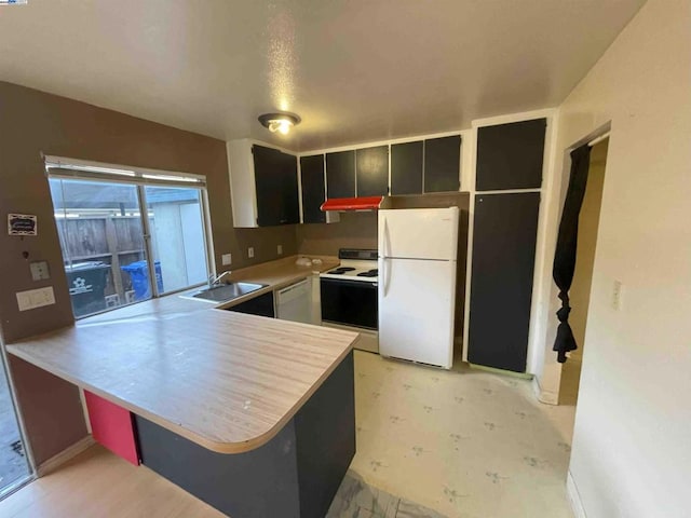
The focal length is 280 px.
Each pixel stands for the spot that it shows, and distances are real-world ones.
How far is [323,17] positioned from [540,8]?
0.82 metres

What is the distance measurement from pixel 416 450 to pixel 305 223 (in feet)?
9.23

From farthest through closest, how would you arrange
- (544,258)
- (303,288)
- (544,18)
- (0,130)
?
1. (303,288)
2. (544,258)
3. (0,130)
4. (544,18)

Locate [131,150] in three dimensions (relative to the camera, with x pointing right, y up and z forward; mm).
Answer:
(-1592, 806, 2096)

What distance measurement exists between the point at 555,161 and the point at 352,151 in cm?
187

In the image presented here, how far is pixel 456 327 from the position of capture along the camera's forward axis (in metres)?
3.16

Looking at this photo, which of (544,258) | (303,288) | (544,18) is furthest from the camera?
(303,288)

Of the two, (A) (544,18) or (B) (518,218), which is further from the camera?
(B) (518,218)

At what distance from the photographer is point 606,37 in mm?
1257

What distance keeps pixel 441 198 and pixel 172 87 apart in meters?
2.58

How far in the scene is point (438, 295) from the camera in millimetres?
2619

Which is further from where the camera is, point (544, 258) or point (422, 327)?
point (422, 327)

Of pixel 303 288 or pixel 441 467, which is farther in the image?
pixel 303 288

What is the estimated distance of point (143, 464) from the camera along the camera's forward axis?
1730 millimetres

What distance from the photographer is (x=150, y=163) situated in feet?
7.31

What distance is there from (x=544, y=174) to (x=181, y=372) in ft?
9.03

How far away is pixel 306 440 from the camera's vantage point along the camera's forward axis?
4.00 feet

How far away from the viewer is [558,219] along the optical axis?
82.8 inches

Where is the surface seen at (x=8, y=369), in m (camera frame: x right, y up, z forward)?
(-1.91, -0.63, 1.60)

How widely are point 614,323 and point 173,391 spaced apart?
1806mm

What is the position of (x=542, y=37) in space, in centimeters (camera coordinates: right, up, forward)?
(88, 99, 125)

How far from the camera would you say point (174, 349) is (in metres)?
1.46

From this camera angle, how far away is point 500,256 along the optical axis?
2447 mm
